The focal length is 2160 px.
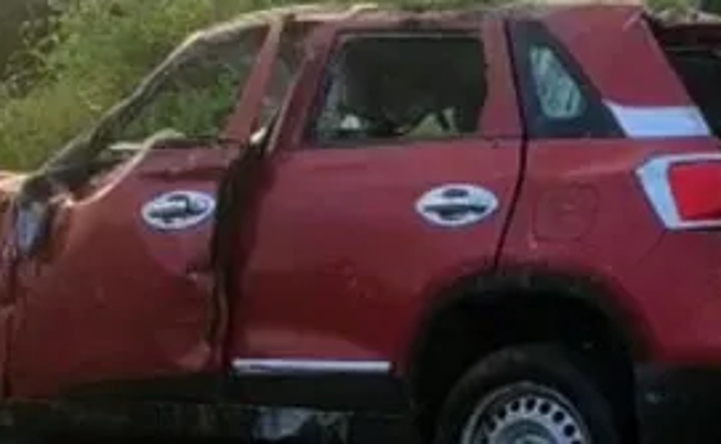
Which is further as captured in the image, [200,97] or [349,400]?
[200,97]

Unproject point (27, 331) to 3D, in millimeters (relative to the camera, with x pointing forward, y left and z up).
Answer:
(7882, 1198, -394)

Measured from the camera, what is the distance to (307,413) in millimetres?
7156

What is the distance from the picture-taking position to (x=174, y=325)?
7435mm

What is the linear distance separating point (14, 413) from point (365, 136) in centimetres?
182

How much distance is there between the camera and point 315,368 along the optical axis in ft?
23.3

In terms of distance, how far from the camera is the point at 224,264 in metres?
7.27

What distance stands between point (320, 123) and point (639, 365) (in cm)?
148

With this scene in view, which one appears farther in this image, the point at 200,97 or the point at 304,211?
the point at 200,97

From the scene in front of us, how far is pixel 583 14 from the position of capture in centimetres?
685

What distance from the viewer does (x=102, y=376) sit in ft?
25.1

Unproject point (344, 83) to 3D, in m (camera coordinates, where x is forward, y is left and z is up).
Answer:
(7.29, 0.05, 0.47)

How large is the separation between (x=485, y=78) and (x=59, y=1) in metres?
15.4

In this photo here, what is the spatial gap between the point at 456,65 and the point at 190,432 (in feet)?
5.17

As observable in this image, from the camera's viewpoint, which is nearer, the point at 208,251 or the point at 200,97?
the point at 208,251

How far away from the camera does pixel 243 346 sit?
727 cm

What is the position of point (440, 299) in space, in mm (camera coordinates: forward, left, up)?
(6757, -250, -241)

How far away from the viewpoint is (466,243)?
670cm

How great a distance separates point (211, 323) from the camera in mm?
7325

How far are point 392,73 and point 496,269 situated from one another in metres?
1.00

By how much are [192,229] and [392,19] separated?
98cm
